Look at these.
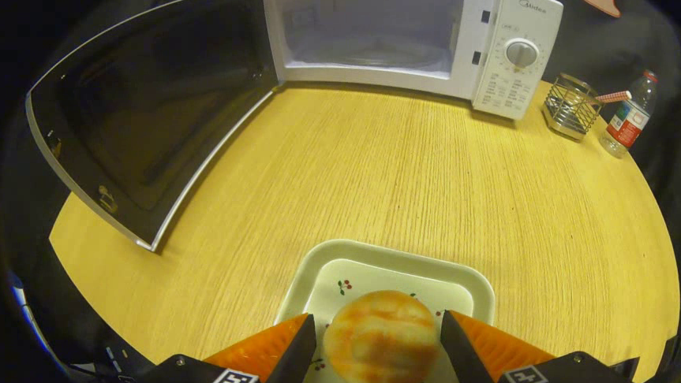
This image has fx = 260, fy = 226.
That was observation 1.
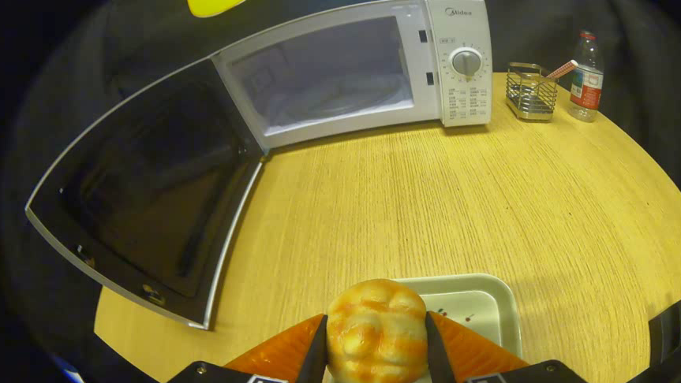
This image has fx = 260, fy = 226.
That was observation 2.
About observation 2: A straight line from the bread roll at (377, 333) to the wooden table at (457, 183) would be 23.5 cm long.
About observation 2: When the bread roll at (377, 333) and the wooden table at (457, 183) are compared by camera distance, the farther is the wooden table.
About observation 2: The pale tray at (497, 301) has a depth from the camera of 17.0 cm.
